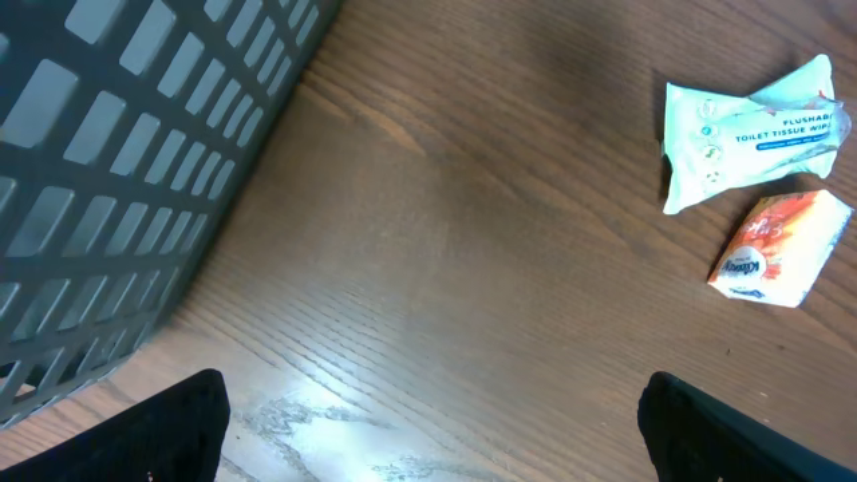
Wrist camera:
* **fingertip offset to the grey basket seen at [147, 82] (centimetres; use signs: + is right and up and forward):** [-11, +5, +10]
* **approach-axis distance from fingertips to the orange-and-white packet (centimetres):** 17
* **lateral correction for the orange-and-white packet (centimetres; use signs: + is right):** +22
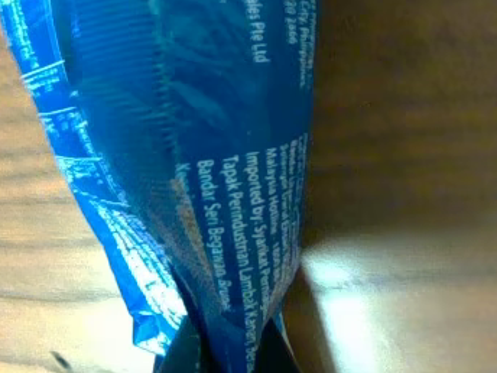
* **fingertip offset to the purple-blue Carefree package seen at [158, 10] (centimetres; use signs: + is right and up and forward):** [-1, +7, -1]
